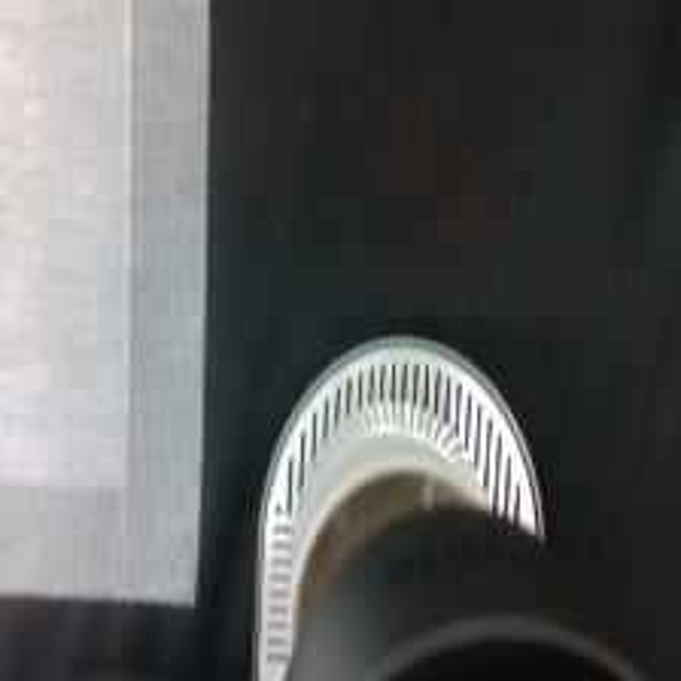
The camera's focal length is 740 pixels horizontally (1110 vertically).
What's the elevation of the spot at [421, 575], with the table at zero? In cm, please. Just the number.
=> 22.6
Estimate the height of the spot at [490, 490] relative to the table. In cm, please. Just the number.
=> 2.4
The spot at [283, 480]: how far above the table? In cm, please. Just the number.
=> 2.3
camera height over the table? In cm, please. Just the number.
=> 40.9
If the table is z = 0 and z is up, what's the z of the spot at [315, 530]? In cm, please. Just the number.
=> 11.1
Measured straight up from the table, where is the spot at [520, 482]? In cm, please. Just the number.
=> 2.3
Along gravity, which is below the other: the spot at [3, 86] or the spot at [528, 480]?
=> spot at [3, 86]
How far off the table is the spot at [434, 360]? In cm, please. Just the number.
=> 2.3
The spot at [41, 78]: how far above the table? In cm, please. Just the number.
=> 0.0
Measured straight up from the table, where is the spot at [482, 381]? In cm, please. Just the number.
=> 2.3
